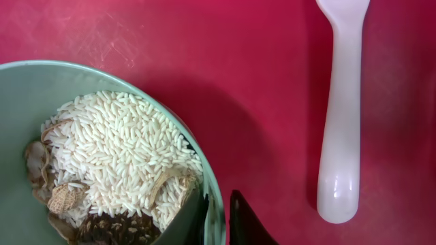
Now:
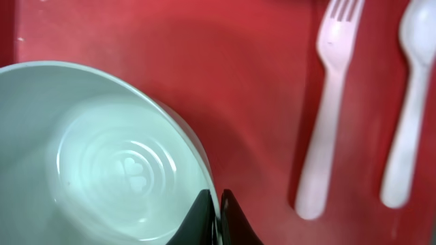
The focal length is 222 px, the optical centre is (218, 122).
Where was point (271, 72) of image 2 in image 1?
[256, 47]
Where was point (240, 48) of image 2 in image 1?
[210, 26]
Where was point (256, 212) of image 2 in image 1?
[268, 218]
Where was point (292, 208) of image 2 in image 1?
[314, 208]
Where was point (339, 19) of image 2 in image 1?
out of view
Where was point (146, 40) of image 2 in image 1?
[102, 44]
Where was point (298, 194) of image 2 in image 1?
[318, 194]
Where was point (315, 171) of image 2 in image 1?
[335, 165]
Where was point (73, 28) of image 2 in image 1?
[30, 48]
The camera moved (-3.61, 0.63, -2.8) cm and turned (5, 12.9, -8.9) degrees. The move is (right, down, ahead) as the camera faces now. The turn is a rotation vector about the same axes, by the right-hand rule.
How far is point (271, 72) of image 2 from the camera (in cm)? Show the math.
Same point in image 1: (256, 47)
Lens distortion: small
Corrected for the turn = (256, 47) rotated by (-5, -12.9, 8.9) degrees = (215, 72)
Disparity in x = 215 - 271 = -56 px
Pixels from centre = 215 - 218 = -3 px
Depth = (focal length · move right - pixels from centre · move ahead) / disparity = (222 · (-3.61) - (-3) · (-2.8)) / (-56) = (-801.42 - 8.4) / (-56) = -809.82 / (-56) = 14.5 cm
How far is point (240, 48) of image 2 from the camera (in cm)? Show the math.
Same point in image 1: (210, 26)
Lens distortion: small
Corrected for the turn = (210, 26) rotated by (-5, -12.9, 8.9) degrees = (174, 42)
Disparity in x = 174 - 240 = -66 px
Pixels from centre = 174 - 218 = -44 px
Depth = (focal length · move right - pixels from centre · move ahead) / disparity = (222 · (-3.61) - (-44) · (-2.8)) / (-66) = (-801.42 - 123.2) / (-66) = -924.62 / (-66) = 14.0 cm
